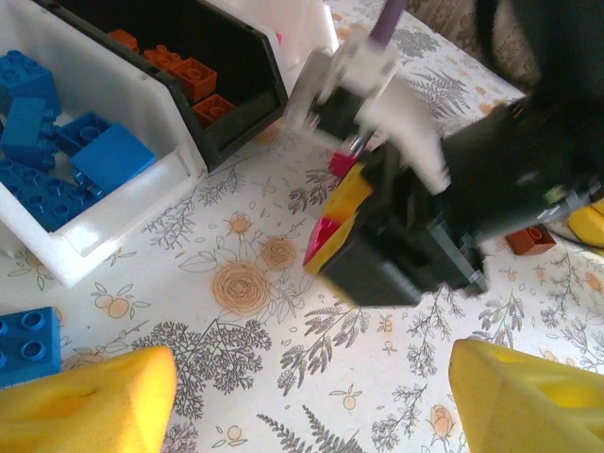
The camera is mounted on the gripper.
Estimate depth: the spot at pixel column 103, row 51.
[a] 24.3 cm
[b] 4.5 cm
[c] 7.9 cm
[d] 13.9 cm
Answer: a
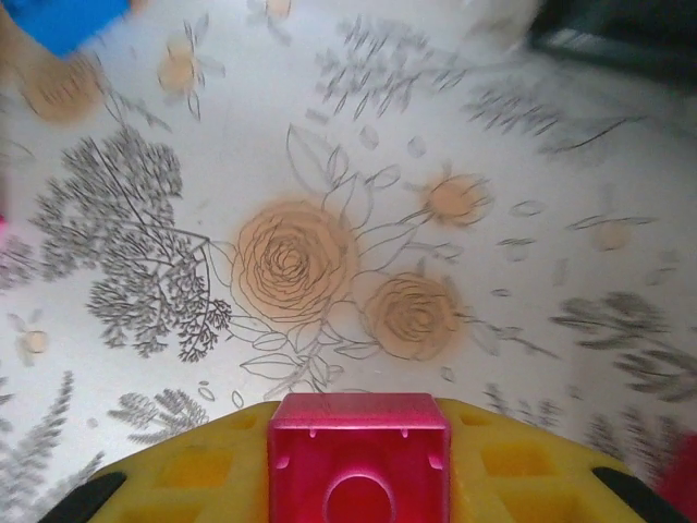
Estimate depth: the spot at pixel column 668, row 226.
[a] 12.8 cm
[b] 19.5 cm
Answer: a
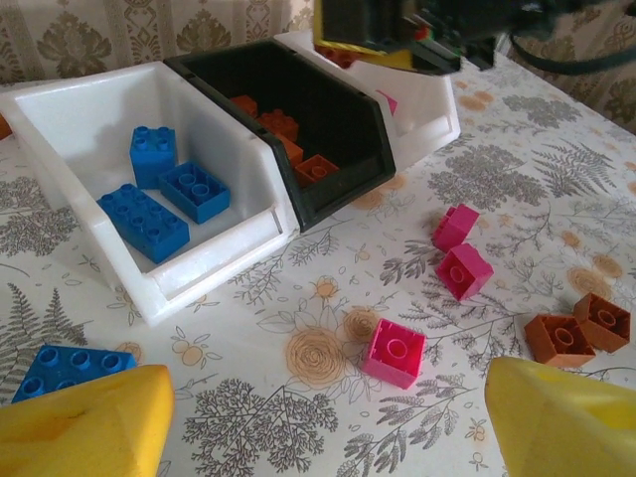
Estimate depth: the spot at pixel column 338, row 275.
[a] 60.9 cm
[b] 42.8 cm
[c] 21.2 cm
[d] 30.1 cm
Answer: d
